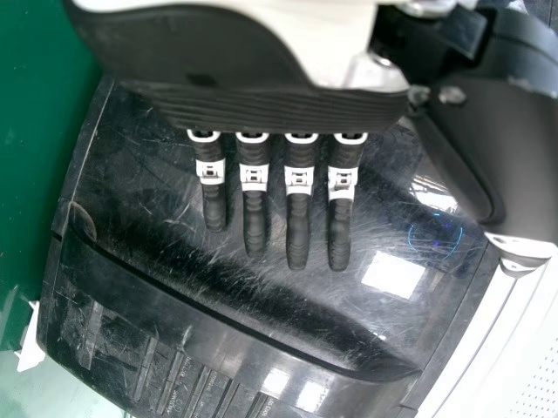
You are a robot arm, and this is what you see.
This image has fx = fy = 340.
nearer the camera, the spot at pixel x=191, y=276 or the spot at pixel x=283, y=367 = spot at pixel x=283, y=367
distance camera to the spot at pixel x=369, y=220 (millimetres) = 160
the spot at pixel x=119, y=195 distance from viewpoint (millimetres) = 178
estimated depth of the spot at pixel x=177, y=216 (millimetres) = 173
the spot at pixel x=431, y=271 depth value (millimetres) = 157
the spot at pixel x=356, y=272 distance from lens (millimetres) = 162
